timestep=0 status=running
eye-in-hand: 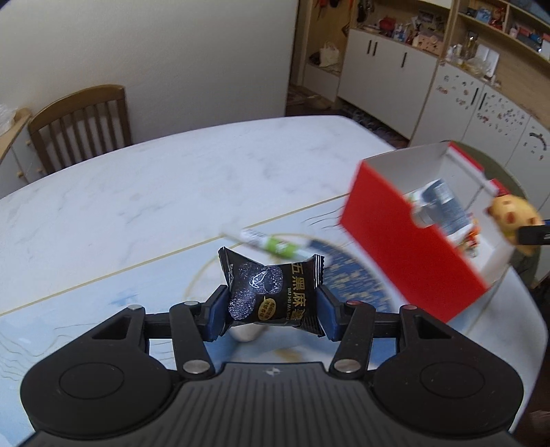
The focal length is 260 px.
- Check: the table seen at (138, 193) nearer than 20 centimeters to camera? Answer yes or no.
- No.
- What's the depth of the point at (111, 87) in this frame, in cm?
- Roughly 72.1 centimeters from the viewpoint.
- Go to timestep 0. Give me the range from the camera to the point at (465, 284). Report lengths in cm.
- It's about 19.8 centimeters away.
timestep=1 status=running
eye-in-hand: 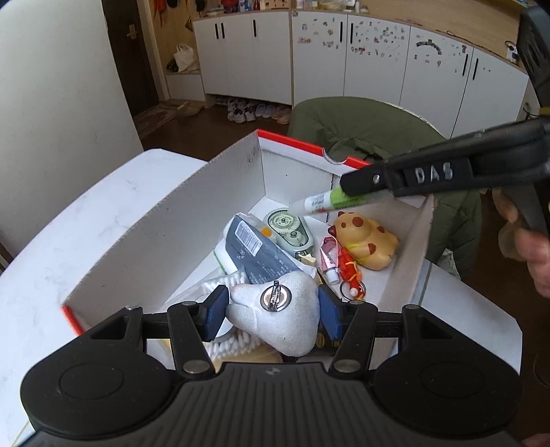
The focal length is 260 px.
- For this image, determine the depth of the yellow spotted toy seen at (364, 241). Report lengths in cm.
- Roughly 25.1 centimeters from the viewpoint.
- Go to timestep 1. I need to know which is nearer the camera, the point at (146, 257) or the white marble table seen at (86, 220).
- I'd say the point at (146, 257).
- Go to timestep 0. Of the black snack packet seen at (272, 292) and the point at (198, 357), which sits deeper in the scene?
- The black snack packet seen at (272, 292) sits farther back.
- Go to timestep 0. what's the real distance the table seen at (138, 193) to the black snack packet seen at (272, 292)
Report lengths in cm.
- ~32.6 centimeters
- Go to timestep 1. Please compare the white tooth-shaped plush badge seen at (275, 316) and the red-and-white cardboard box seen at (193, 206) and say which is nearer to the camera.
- The white tooth-shaped plush badge.
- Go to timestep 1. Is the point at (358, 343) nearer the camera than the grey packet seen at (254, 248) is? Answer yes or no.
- Yes.
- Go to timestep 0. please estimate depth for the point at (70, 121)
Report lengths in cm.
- Roughly 73.9 centimeters from the viewpoint.
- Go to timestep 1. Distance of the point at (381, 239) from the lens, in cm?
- Depth: 25.3 centimeters.
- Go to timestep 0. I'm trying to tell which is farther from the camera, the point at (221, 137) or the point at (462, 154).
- The point at (221, 137) is further.
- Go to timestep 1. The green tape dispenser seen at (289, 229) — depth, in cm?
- Close to 29.6 centimeters.
